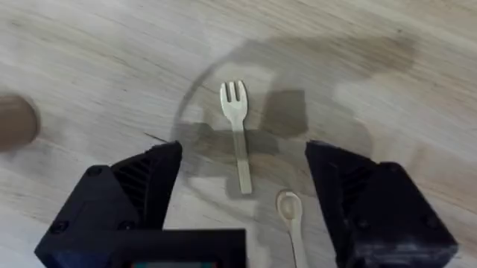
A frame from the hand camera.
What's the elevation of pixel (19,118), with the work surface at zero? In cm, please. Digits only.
2.1
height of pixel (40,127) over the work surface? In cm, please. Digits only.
0.0
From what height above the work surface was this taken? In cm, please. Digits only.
26.6
